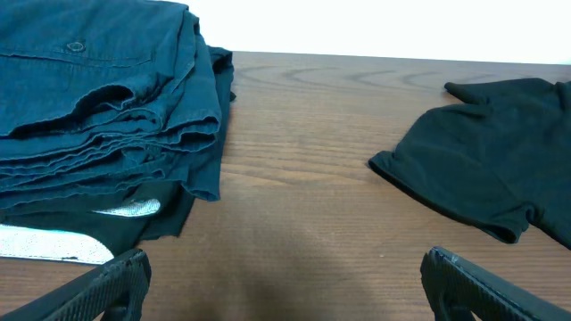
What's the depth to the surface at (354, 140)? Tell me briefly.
The camera sees the surface at (354, 140) at a depth of 0.357 metres.
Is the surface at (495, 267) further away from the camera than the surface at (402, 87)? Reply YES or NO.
NO
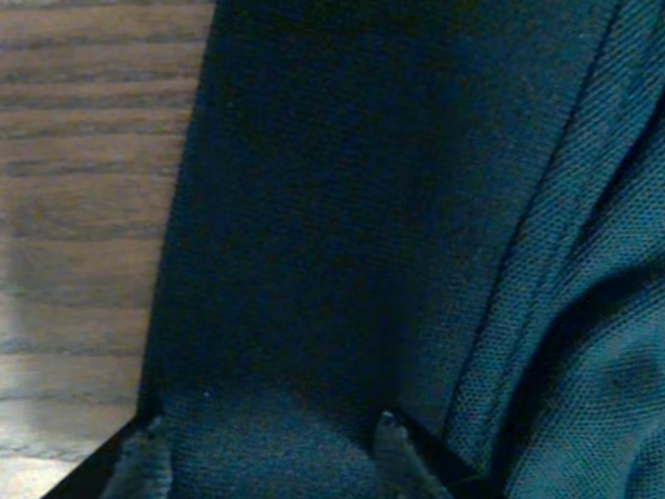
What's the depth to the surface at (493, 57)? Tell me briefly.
The camera sees the surface at (493, 57) at a depth of 0.085 metres.
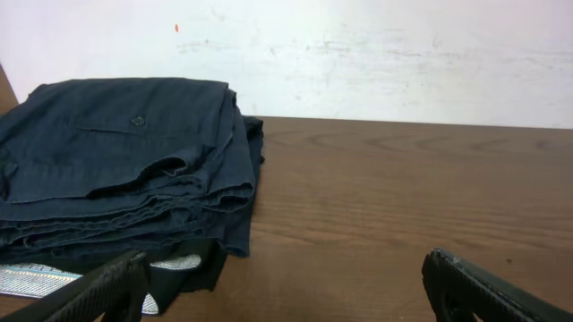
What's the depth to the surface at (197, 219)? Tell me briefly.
The camera sees the surface at (197, 219) at a depth of 0.266 metres.
